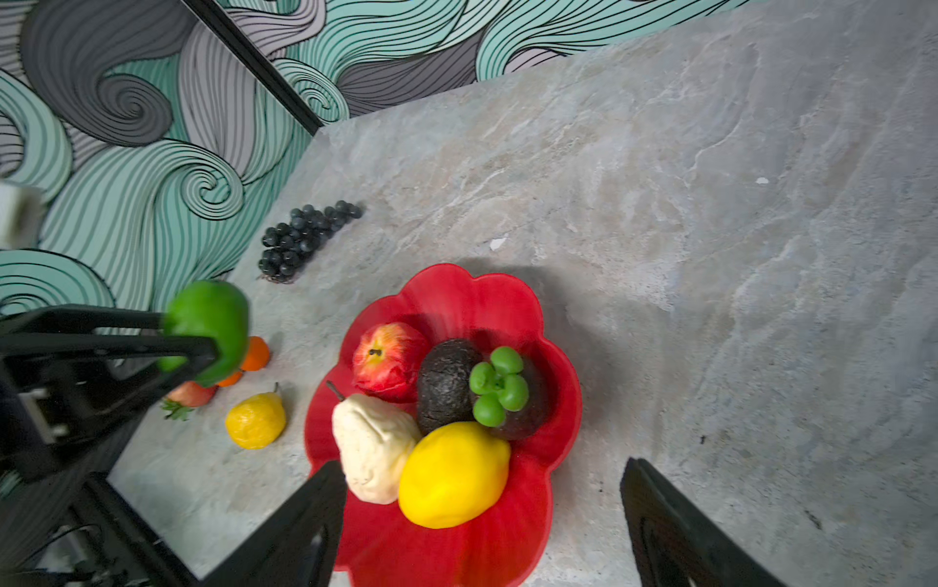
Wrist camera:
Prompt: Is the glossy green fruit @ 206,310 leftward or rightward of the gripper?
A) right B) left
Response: B)

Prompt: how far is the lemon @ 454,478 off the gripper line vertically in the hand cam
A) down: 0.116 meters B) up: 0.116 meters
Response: A)

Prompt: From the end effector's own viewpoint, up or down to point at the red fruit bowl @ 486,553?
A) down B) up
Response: A)

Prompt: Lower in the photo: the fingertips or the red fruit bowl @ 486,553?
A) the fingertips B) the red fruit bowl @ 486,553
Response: B)

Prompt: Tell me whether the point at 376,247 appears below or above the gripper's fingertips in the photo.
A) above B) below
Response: A)

